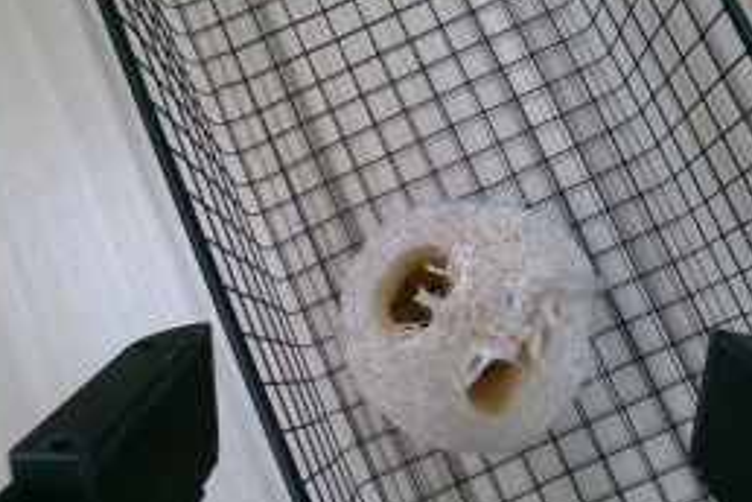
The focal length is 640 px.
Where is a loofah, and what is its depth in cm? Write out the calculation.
Pixel: (461, 345)
Opposite edges: (451, 451), (482, 205)
Apparent size = √((482 − 451)² + (451 − 205)²) = 248 px
Actual size ≈ 5.9 cm
Distance from the camera = focal length × actual size / apparent size = 640 × 5.9 / 248 = 15.2 cm
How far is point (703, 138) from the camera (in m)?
0.23
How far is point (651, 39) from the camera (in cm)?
23.2
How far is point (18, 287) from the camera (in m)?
0.24
